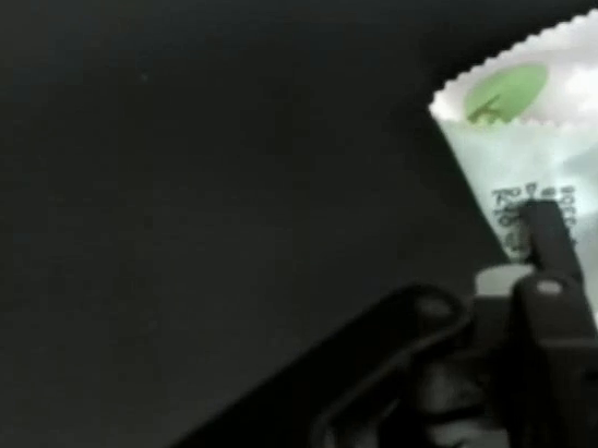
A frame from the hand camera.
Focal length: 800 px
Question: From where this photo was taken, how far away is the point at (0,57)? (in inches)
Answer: Close to 7.2 inches.

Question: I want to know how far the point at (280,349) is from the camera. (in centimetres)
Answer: Depth: 20.4 centimetres.

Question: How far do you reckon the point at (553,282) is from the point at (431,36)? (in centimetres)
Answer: Roughly 6.2 centimetres in a straight line.

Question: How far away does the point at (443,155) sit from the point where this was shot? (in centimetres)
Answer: 17.1 centimetres.

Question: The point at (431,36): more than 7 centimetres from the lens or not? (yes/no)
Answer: yes

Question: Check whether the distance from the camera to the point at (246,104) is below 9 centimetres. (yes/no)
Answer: no

